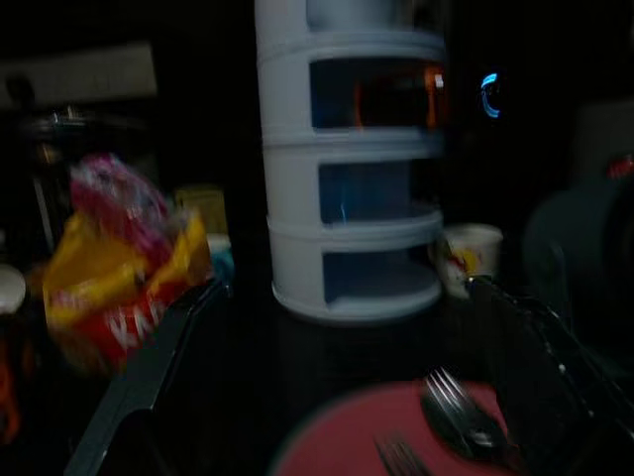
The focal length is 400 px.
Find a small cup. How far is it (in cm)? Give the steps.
Position in the image: (466, 252)
Endpoints: (432, 261), (497, 261)
Apparent size = 497 − 432 = 65 px
Actual size ≈ 8.7 cm
Distance = focal length × actual size ÷ apparent size = 400 × 8.7 ÷ 65 = 53.5 cm
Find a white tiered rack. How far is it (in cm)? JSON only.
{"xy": [322, 200], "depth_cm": 46.3}
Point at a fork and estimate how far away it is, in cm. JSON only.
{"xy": [399, 458], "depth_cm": 25.7}
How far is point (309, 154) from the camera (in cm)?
44.6
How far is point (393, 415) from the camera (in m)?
0.290
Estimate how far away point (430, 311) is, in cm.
50.3
